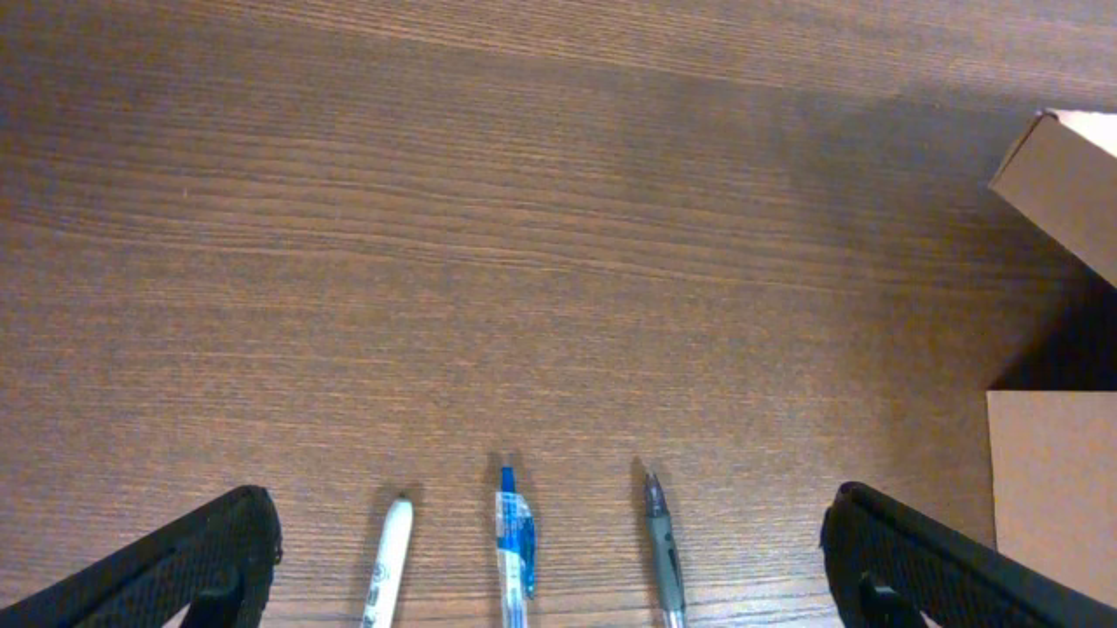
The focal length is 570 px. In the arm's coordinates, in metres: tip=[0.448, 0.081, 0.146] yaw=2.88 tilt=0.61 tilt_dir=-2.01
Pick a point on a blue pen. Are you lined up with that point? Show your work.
Blue pen: pixel (513, 513)
Where the gripper would land if it went straight down: (512, 442)
Gap right in the picture ≈ 0.001 m
Gap up in the picture ≈ -0.028 m
Picture right, in the arm's axes = (cos(yaw), sin(yaw)) = (cos(2.88), sin(2.88)) = (-0.966, 0.259)
Picture up, in the arm's axes = (-sin(yaw), cos(yaw)) = (-0.259, -0.966)
Move = gap right * picture right + gap up * picture up = 0.001 * (-0.966, 0.259) + (-0.028) * (-0.259, -0.966) = (0.006, 0.027) m
Target = tip + move = (0.448, 0.081) + (0.006, 0.027) = (0.454, 0.108) m
Length of the move = sqrt(0.006^2 + 0.027^2) = 0.028 m
Lined up (within 0.02 m)? 0.028 >= 0.02, so no
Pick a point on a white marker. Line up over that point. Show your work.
White marker: pixel (397, 522)
Where the gripper would land if it went straight down: (512, 442)
Gap right in the picture ≈ -0.047 m
Gap up in the picture ≈ -0.031 m
Picture right, in the arm's axes = (cos(yaw), sin(yaw)) = (cos(2.88), sin(2.88)) = (-0.966, 0.259)
Picture up, in the arm's axes = (-sin(yaw), cos(yaw)) = (-0.259, -0.966)
Move = gap right * picture right + gap up * picture up = -0.047 * (-0.966, 0.259) + (-0.031) * (-0.259, -0.966) = (0.053, 0.018) m
Target = tip + move = (0.448, 0.081) + (0.053, 0.018) = (0.501, 0.099) m
Length of the move = sqrt(0.053^2 + 0.018^2) = 0.056 m
Lined up before moving (within 0.02 m)? 0.056 >= 0.02, so no
